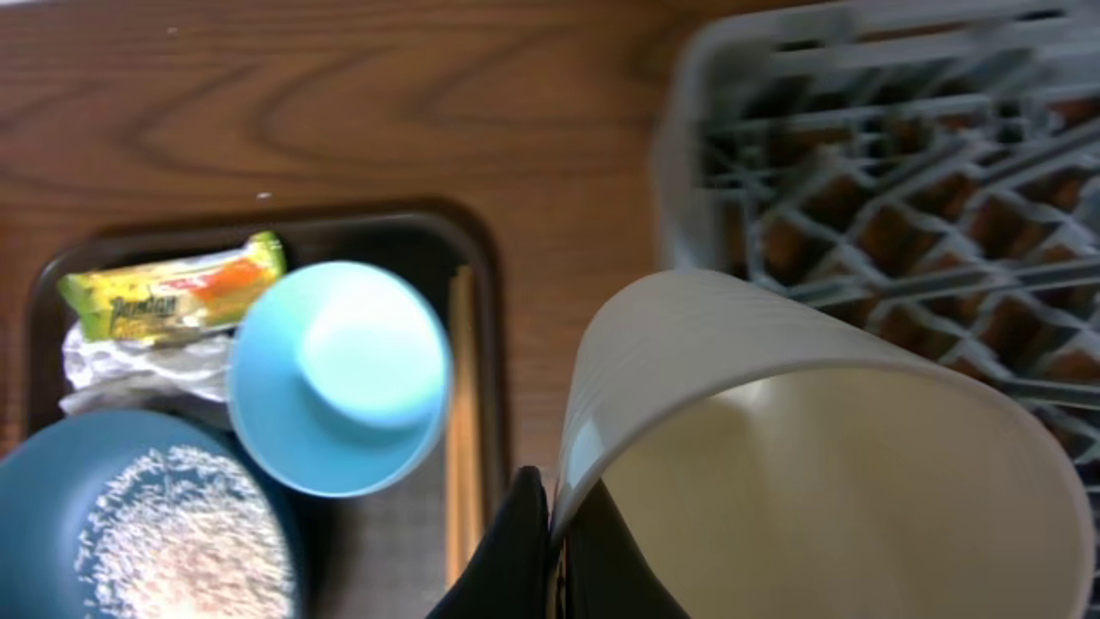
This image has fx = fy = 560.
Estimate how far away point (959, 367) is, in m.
0.284
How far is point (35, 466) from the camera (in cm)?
31.0
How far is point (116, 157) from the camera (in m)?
0.367
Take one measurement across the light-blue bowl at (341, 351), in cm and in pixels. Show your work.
True size ≈ 12.1 cm
Edge pixels: (340, 262), (340, 496)
Size in pixels = 496 − 262 = 234 px
